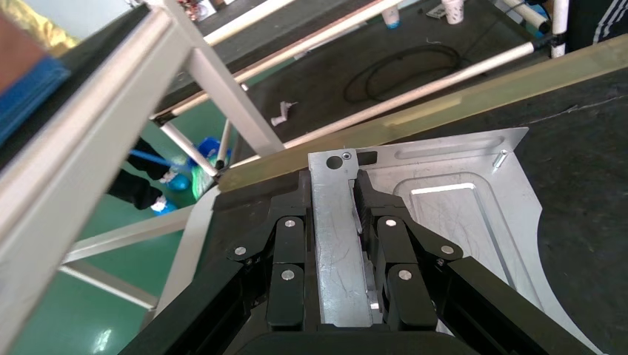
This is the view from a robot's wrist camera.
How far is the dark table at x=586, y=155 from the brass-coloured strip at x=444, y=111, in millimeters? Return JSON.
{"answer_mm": 122}
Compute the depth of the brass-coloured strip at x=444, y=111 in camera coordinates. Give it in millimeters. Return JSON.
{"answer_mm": 319}
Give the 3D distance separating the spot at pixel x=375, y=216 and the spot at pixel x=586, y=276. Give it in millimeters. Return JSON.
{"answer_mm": 157}
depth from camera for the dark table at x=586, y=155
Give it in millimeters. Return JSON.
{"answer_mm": 233}
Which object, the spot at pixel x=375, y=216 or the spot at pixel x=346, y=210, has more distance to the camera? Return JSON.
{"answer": "spot at pixel x=346, y=210"}
